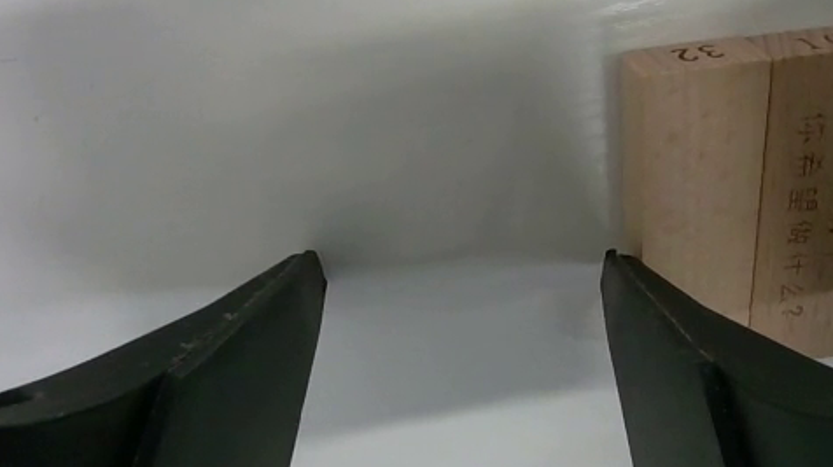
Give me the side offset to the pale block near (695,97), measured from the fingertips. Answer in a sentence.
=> Taken left-right from the claw, the pale block near (695,97) is located 4.5 cm to the right.
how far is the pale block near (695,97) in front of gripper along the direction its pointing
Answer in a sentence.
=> The axial distance from the jaws to the pale block near (695,97) is 1.0 cm.
